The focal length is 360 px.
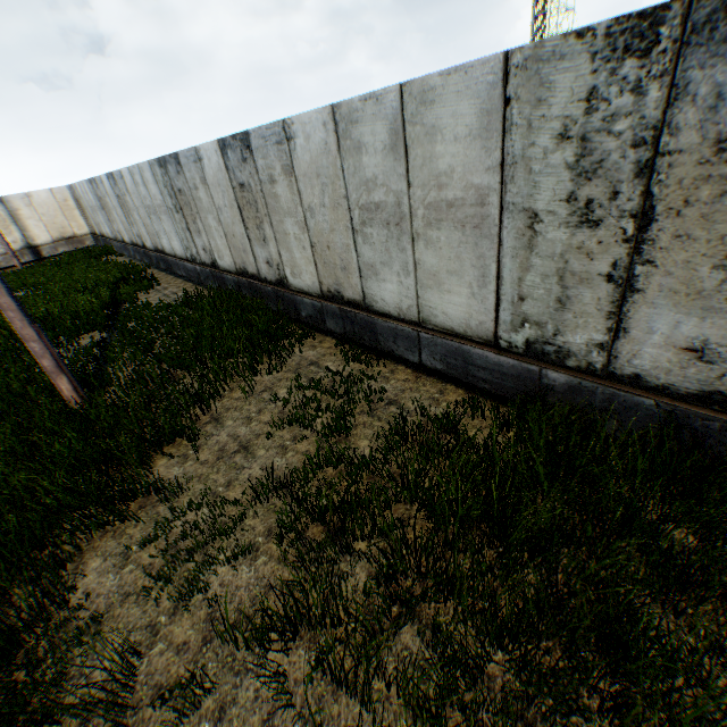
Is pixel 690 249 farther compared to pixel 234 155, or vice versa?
pixel 234 155

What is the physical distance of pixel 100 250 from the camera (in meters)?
20.8

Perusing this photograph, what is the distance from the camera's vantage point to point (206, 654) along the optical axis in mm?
2963

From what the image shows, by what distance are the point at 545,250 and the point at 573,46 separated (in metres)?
1.58

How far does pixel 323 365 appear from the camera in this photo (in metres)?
6.63

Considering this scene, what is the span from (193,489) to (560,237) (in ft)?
16.4

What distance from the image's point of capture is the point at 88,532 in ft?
13.6

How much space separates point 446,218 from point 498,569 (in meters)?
3.69

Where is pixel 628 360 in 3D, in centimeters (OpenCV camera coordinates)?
(260, -3, 356)

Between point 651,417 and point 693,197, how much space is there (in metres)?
2.03

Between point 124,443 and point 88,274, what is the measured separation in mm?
13969

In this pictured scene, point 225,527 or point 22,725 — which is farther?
point 225,527

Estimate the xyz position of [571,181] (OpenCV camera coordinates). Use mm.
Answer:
(1845, -1613, 3217)

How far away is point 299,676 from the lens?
9.01 ft

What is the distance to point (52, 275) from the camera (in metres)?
16.8

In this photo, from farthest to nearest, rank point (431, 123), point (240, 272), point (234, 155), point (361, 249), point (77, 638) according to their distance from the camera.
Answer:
point (240, 272)
point (234, 155)
point (361, 249)
point (431, 123)
point (77, 638)

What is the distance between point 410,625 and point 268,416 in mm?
3472

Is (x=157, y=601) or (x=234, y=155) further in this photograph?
(x=234, y=155)

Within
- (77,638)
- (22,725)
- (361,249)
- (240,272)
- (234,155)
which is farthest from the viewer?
(240,272)

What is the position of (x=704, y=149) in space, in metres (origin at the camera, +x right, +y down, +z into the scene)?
(2.40, -1.51, 2.56)

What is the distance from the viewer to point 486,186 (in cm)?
379

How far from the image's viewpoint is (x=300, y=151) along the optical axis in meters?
5.62

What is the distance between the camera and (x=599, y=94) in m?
2.83
